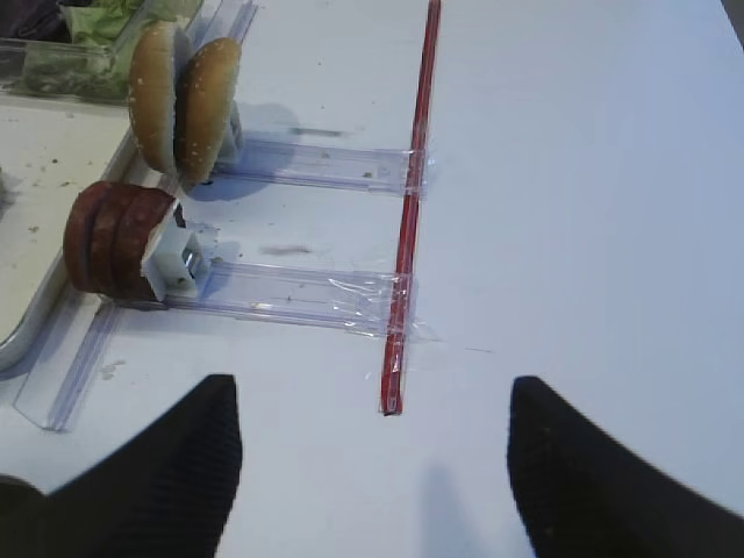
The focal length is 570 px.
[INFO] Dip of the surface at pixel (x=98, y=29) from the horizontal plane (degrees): 42
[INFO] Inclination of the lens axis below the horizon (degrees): 56
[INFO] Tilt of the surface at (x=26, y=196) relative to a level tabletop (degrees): 1
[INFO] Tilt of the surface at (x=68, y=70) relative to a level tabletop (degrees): 55
